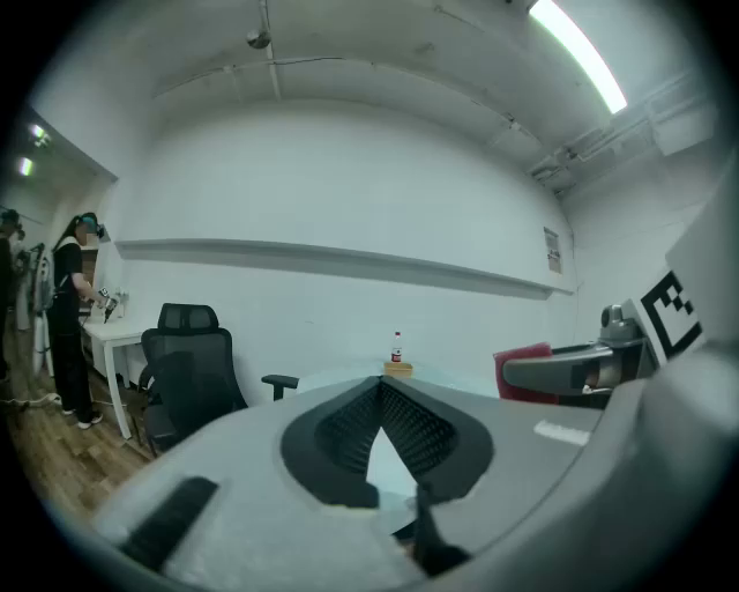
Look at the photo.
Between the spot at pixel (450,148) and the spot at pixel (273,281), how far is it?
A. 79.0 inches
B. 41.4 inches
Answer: A
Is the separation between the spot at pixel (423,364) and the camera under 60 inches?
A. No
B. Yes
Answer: B
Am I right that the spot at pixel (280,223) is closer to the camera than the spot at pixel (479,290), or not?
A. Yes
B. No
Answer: A
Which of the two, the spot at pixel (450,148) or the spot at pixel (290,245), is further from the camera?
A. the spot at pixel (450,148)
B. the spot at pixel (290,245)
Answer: A
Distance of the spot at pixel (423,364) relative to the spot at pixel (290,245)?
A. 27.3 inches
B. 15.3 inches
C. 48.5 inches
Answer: C
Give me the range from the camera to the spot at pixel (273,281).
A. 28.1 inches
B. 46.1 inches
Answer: B
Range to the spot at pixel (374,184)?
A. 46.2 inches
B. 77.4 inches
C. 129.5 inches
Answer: A
